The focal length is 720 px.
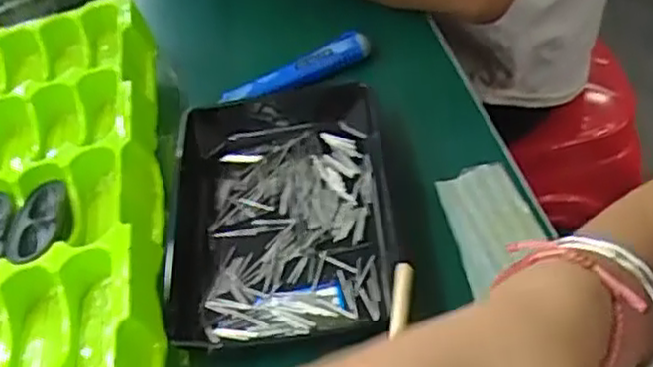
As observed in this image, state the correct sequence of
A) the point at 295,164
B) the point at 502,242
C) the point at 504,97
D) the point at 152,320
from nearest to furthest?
the point at 152,320 < the point at 502,242 < the point at 295,164 < the point at 504,97

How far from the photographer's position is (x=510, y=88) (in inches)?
26.93

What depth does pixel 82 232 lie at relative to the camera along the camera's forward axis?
0.394 m

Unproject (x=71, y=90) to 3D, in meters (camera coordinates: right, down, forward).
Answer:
(-0.163, -0.060, 0.461)

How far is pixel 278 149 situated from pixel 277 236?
0.232 ft

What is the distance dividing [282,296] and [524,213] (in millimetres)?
138

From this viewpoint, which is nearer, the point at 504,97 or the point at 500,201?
the point at 500,201

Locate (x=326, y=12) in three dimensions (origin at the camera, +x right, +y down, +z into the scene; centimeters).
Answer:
(0.0, -14.5, 61.6)

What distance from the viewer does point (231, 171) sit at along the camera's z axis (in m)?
0.454

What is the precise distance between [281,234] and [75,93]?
0.168 metres

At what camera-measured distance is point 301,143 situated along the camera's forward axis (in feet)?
1.508

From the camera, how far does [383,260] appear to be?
0.391 metres

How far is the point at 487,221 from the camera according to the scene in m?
0.395

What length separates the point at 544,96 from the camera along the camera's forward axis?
72.0 centimetres

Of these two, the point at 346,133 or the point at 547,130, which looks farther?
the point at 547,130

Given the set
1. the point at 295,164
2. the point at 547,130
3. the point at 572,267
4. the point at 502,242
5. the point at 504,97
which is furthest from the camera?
the point at 547,130

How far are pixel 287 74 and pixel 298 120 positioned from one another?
48mm

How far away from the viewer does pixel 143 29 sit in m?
0.504

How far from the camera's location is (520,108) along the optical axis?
728mm

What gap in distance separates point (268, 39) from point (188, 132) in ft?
0.971

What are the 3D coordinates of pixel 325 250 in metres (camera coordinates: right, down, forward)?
(-0.001, 0.037, 0.397)

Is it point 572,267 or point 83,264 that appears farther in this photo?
point 83,264

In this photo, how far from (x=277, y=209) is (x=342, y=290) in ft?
0.240
